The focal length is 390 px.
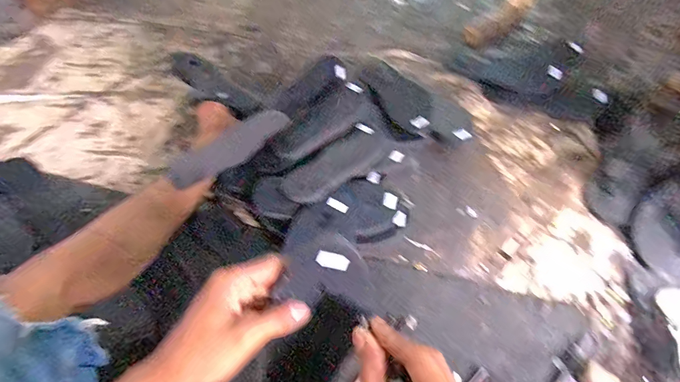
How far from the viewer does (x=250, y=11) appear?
1.002 m

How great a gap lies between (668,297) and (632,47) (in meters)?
0.686

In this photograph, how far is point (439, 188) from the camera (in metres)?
0.702

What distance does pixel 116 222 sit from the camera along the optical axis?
59.0 cm

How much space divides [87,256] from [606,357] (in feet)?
2.430

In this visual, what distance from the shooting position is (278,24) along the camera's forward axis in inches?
39.35

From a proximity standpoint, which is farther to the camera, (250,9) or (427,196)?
(250,9)

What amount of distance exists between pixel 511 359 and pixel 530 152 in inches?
15.46

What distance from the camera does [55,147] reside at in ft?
2.588

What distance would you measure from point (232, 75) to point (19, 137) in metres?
0.456

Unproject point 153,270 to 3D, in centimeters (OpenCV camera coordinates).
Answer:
(-28.8, 12.2, 59.3)

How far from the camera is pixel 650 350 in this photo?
0.524 meters

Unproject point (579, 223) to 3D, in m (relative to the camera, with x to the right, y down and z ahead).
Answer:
(0.403, 0.054, 0.648)

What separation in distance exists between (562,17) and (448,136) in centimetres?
57.1

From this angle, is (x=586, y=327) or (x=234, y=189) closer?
(x=586, y=327)

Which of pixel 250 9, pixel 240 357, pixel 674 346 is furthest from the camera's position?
pixel 250 9

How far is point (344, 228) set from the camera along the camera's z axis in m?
0.611

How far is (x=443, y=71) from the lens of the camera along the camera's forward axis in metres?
0.874

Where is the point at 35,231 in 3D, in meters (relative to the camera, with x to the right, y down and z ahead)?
(-0.516, 0.068, 0.652)

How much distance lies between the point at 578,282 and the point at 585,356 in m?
0.115

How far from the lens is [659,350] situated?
1.710 feet

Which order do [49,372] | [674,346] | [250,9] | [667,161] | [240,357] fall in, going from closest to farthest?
[240,357]
[49,372]
[674,346]
[667,161]
[250,9]

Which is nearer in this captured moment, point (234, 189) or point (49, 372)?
point (49, 372)
